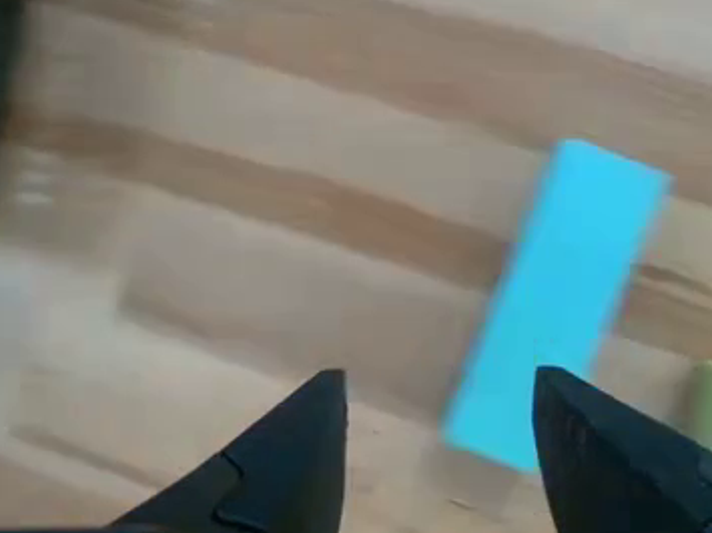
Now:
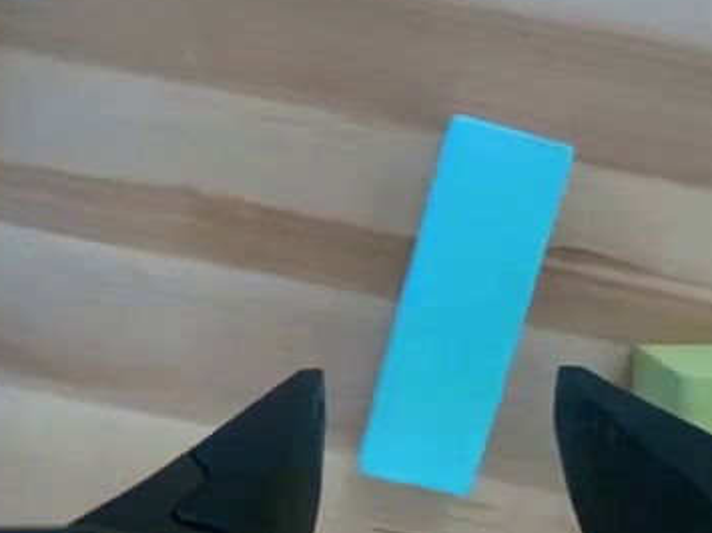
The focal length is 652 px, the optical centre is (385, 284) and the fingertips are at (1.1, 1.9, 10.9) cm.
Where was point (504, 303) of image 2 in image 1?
[586, 306]
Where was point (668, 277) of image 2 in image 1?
out of view
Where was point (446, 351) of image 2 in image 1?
[535, 341]
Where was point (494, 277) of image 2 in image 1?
[586, 281]
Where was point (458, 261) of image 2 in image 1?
[555, 263]
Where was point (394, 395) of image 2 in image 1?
[484, 375]
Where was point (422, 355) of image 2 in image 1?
[513, 342]
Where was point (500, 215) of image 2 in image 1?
[598, 227]
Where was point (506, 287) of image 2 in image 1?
[589, 292]
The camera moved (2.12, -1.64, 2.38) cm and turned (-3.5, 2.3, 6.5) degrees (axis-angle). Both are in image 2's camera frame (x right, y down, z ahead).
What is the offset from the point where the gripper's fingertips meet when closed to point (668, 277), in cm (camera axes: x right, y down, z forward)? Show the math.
In image 1: out of view, so can't triangulate
Depth ≈ 17.5 cm
Right of the camera = (x - centre x) × depth / focal length = (668 - 385) × 17.5 / 652 = 7.6 cm
Down from the camera = (y - centre y) × depth / focal length = (277 - 284) × 17.5 / 652 = -0.2 cm
From the fingertips = (right, down, depth) - fingertips = (7.6, -0.2, 17.5) - (1.1, 1.9, 10.9) = (6.5, -2.1, 6.6) cm
Between the fingers? no
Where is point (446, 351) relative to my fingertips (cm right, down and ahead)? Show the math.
In image 1: (535, 341)
Lens distortion: small
With the camera's turn undone = (535, 341) rotated by (3.5, -2.3, -6.5) degrees = (511, 285)
Parallax in y = 285 - 351 = -66 px
Pixels from centre = 285 - 284 = 1 px
Depth = (focal length × move down - pixels from centre × move ahead) / parallax = (652 × (-1.64) - 1 × 2.38) / (-66) = (-1069.28 - 2.38) / (-66) = -1071.66 / (-66) = 16.2 cm
Right of the camera = (x - centre x) × depth / focal length = (446 - 385) × 16.2 / 652 = 1.5 cm
Down from the camera = (y - centre y) × depth / focal length = (351 - 284) × 16.2 / 652 = 1.7 cm
From the fingertips = (right, down, depth) - fingertips = (1.5, 1.7, 16.2) - (1.1, 1.9, 10.9) = (0.4, -0.2, 5.3) cm
Between the fingers? no
